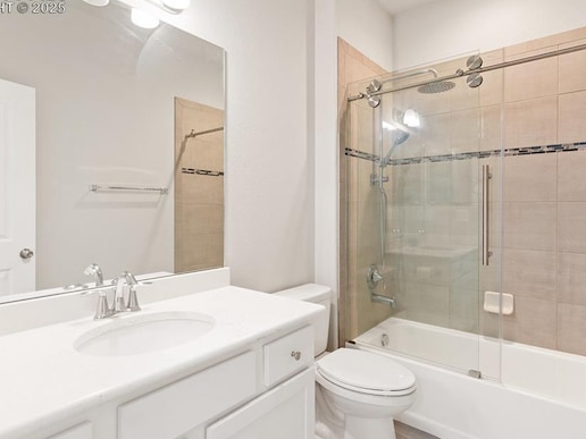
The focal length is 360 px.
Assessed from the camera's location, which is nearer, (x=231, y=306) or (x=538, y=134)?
(x=231, y=306)

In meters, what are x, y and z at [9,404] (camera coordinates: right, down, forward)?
(-0.49, 0.32, 0.62)

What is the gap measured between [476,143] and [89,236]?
1874 mm

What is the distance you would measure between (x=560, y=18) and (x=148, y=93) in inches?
94.5

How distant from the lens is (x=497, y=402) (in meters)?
1.67

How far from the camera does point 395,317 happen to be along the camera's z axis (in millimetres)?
2227

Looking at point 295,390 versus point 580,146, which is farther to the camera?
point 580,146

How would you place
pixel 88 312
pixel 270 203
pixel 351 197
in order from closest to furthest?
pixel 88 312, pixel 270 203, pixel 351 197

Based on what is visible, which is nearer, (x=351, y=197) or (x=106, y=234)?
(x=106, y=234)

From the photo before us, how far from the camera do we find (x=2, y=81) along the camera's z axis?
3.18ft

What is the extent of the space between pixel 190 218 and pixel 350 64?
1509mm

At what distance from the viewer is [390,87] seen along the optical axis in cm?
213

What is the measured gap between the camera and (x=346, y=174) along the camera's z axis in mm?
2237

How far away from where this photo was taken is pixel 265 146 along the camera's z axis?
1.84 m

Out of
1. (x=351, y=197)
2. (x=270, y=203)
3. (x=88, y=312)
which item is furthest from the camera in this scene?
(x=351, y=197)

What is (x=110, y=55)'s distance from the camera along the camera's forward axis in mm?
1221

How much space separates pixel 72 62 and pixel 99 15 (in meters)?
0.20

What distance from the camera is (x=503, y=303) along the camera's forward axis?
2.27 metres

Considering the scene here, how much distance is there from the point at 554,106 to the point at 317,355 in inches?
79.3

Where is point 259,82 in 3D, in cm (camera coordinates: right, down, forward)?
(-17, -70, 180)

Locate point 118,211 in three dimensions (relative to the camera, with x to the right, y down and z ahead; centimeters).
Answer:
(-62, -3, 126)

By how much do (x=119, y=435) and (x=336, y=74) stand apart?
6.65ft

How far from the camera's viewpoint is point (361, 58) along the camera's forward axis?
7.95 ft
